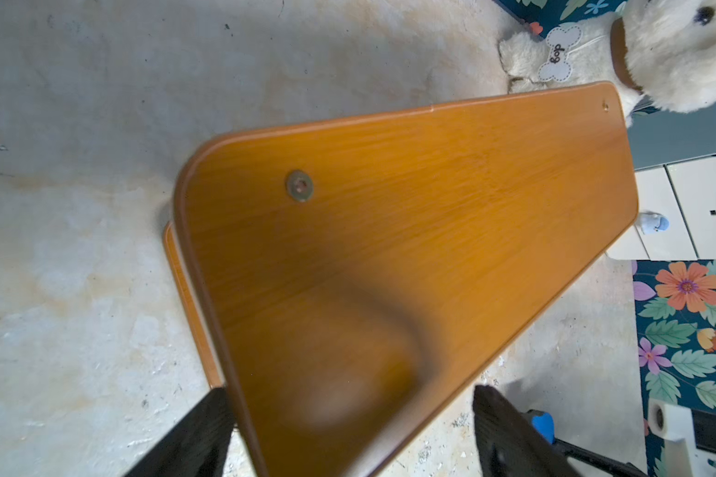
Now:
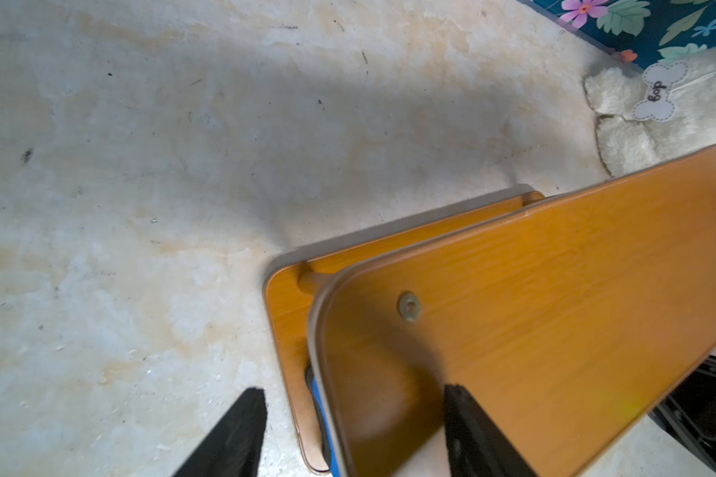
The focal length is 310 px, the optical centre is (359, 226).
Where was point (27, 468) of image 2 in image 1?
out of view
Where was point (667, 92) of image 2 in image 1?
[565, 54]
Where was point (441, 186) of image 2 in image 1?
hidden
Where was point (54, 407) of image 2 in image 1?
out of view
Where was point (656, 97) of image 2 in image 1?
[556, 58]
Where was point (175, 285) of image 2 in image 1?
[39, 228]
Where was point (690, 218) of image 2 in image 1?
[580, 141]
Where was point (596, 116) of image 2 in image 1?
[509, 78]
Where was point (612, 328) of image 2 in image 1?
[516, 228]
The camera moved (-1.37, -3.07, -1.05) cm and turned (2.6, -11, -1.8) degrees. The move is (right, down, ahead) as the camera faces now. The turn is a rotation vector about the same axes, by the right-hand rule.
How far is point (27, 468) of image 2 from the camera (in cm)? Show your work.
Match in image 1: out of view, so can't triangulate
Depth by eye ≈ 16.3 cm
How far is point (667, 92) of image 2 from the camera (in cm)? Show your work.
Match in image 1: (565, 54)
Lens distortion: small, but non-square pixels can throw off triangulation
Depth by eye ≈ 32.3 cm
